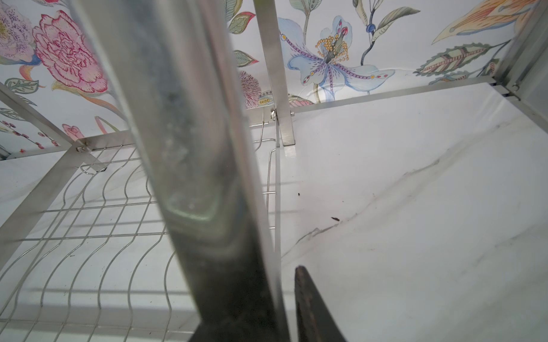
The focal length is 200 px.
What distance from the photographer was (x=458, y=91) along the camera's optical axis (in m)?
0.331

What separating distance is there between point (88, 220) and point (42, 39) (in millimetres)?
315

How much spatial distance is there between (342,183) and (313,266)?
0.107 metres

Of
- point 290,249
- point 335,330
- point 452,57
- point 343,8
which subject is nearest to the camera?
point 335,330

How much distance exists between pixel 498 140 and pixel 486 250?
152mm

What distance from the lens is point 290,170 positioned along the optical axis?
29.7 centimetres

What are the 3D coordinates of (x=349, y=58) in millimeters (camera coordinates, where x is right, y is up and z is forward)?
(134, 187, 360)

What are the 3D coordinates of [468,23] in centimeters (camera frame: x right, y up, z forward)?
(29.7, 21.0, 31.5)

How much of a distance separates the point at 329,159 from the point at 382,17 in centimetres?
22.5

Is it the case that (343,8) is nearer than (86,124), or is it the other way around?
(343,8)

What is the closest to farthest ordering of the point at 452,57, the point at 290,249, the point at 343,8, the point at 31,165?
1. the point at 290,249
2. the point at 343,8
3. the point at 452,57
4. the point at 31,165

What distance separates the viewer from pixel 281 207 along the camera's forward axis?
264 mm

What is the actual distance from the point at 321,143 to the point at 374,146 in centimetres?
7.5

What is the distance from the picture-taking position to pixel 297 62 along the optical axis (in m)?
0.366

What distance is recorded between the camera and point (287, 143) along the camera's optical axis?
0.320 meters

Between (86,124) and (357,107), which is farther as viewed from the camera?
(86,124)

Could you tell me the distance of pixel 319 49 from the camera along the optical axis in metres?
0.351

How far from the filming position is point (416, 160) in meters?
0.271

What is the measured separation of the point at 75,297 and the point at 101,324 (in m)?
0.056

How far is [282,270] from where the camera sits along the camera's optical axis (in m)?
0.220

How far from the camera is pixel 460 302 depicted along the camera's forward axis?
18.2 centimetres

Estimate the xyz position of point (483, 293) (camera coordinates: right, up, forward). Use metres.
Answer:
(0.180, -0.098, 0.183)

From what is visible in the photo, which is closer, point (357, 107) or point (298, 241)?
point (298, 241)
